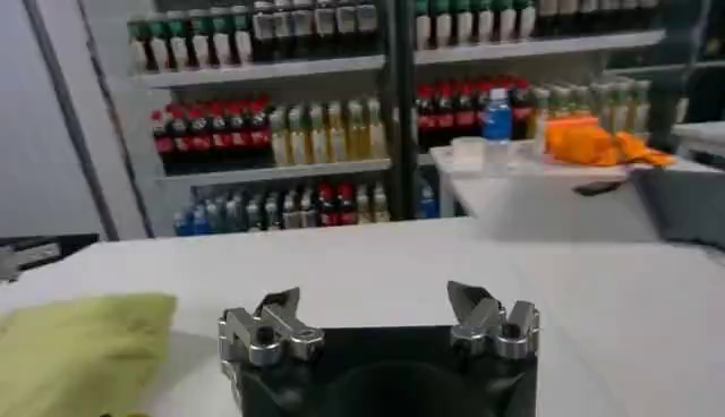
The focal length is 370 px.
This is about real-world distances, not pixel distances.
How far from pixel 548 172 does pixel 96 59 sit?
142.2 cm

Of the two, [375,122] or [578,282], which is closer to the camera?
[578,282]

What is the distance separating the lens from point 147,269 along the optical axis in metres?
0.580

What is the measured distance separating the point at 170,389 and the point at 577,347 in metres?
0.421

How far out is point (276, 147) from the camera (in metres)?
1.352

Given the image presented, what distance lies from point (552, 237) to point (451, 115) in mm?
872

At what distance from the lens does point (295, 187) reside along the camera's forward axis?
1.515 m

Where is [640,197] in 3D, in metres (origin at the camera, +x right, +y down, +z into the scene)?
(0.555, -0.032, 0.736)

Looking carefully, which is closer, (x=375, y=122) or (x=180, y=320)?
(x=180, y=320)

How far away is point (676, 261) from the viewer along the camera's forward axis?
52.6cm

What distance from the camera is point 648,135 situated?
1.414 meters

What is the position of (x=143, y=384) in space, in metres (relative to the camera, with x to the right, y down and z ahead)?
(-0.221, 0.170, 0.365)

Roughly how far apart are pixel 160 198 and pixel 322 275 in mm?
1292

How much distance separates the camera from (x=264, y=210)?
56.90 inches

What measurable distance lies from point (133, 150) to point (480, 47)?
4.327 ft

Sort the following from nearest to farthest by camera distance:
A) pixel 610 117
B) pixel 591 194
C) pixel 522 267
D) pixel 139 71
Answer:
pixel 522 267, pixel 591 194, pixel 139 71, pixel 610 117

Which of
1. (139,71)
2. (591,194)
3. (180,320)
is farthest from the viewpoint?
(139,71)

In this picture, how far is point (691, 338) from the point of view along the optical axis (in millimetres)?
390

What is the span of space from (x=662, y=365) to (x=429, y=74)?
1.391 metres

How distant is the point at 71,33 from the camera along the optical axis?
115.6 cm

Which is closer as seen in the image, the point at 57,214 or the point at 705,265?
the point at 705,265

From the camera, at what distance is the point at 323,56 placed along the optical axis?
127.7 cm

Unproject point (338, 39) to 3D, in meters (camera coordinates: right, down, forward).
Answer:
(-0.095, -0.613, 1.296)
